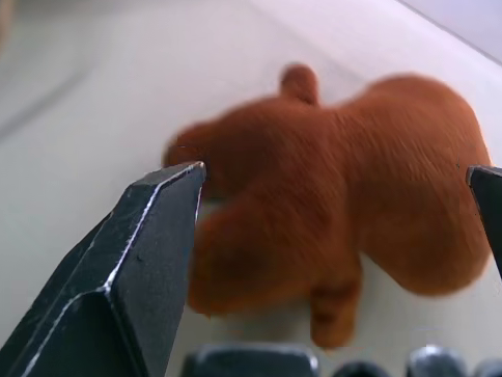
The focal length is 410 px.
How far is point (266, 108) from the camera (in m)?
0.125
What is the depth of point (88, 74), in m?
0.153
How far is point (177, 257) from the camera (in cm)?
8.2
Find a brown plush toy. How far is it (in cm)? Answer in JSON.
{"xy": [323, 185], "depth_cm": 11.1}
